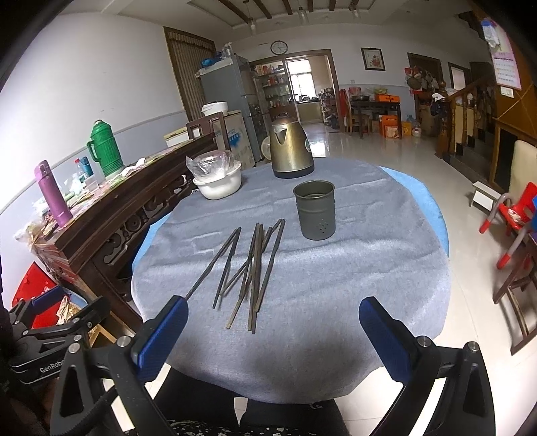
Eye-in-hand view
What's the real length of the dark grey perforated utensil cup at column 310, row 205, longest dimension in millimetres? Say it as you would aloud. One hundred twenty-one millimetres
quick check: the wooden sideboard at column 120, row 226 or the dark grey perforated utensil cup at column 310, row 205 closer to cam? The dark grey perforated utensil cup
Planning a pinch grasp on the dark grey perforated utensil cup at column 310, row 205: how wide is it in millimetres? Say it as you would aloud. Seventy millimetres
depth from camera for the plastic bag at column 209, row 167
Use millimetres. Say it as you would aloud. Six hundred twelve millimetres
